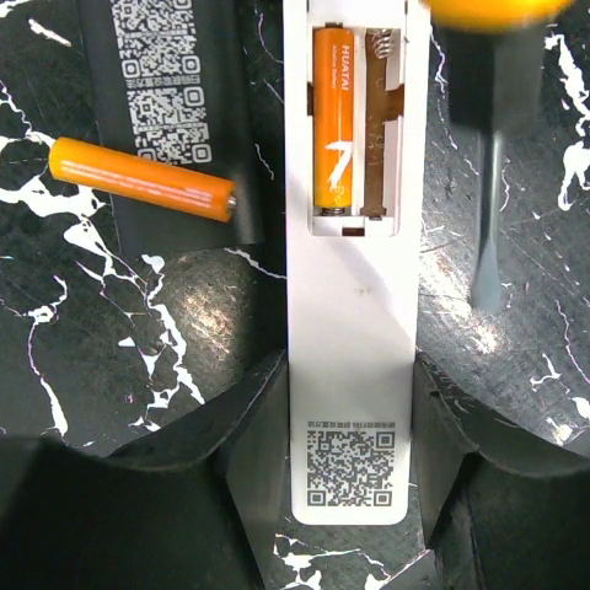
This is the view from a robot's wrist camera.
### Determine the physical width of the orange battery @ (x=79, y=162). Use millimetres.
approximately 10 mm

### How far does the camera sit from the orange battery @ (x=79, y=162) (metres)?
approximately 0.117 m

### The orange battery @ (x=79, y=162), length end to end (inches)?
approximately 1.8 in

